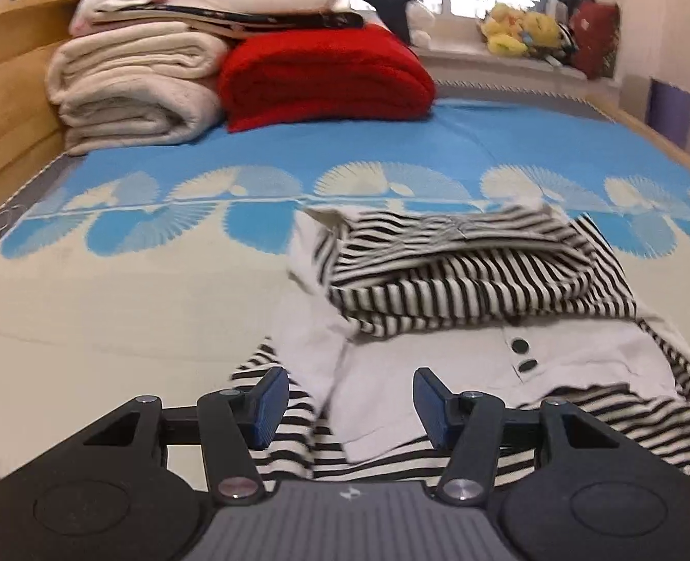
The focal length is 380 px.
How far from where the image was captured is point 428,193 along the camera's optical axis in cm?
63.6

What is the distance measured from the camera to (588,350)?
33.8 cm

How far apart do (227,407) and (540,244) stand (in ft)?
1.407

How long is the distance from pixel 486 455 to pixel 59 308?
58.7cm

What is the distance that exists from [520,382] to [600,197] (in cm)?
53.5

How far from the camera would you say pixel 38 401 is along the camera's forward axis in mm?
323

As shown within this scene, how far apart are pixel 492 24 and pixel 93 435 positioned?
5.930 feet

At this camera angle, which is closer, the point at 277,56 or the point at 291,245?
the point at 291,245

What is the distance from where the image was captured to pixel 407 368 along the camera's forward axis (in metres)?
0.357

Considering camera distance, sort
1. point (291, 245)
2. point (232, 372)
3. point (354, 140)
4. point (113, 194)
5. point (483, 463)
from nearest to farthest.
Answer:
point (483, 463) < point (232, 372) < point (291, 245) < point (113, 194) < point (354, 140)

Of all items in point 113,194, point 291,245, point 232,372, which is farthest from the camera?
point 113,194

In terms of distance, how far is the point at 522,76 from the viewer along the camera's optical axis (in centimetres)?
125.8

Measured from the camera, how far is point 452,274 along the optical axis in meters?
0.399

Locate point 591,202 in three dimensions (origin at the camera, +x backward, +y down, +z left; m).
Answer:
(-0.612, -0.153, -0.473)

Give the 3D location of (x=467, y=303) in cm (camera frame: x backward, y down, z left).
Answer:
(-37.3, 2.4, -12.4)

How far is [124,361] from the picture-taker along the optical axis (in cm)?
37.4

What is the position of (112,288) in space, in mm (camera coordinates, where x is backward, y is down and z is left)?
(-472, 11, 332)

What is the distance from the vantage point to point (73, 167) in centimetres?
85.9

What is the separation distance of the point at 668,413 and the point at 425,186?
53.0cm

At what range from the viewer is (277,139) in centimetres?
87.6

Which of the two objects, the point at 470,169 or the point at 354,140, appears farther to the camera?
the point at 354,140

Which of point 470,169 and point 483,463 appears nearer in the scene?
point 483,463

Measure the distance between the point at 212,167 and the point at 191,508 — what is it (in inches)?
32.30
